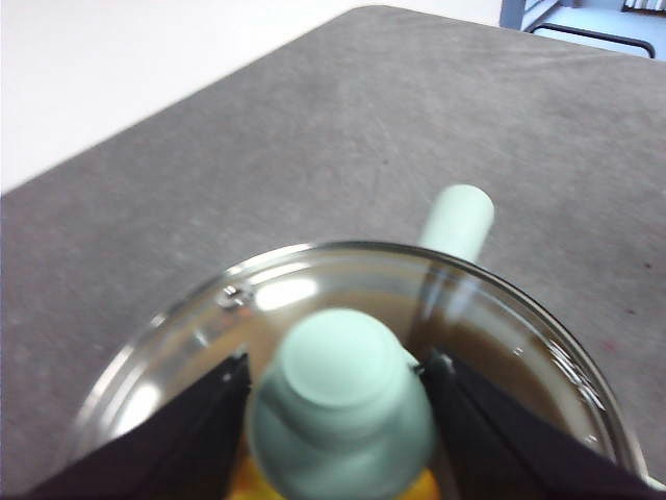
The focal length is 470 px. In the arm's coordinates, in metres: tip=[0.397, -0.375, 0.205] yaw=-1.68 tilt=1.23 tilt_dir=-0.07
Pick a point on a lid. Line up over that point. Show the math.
Lid: at (435, 299)
Going straight down, the gripper lands at: (344, 363)
Error right in the picture ≈ 0.031 m
Error up in the picture ≈ 0.049 m
Picture right, in the arm's axes = (cos(yaw), sin(yaw)) = (cos(-1.68), sin(-1.68)) = (-0.109, -0.994)
Picture up, in the arm's axes = (-sin(yaw), cos(yaw)) = (0.994, -0.109)
Move = error right × picture right + error up × picture up = 0.031 × (-0.109, -0.994) + 0.049 × (0.994, -0.109) = (0.045, -0.036) m
Goal = tip + move = (0.397, -0.375) + (0.045, -0.036) = (0.442, -0.411) m
Length of the move = √(0.045² + (-0.036)²) = 0.058 m
Lined up before the move (within 0.02 m)? 0.058 ≥ 0.02, so no
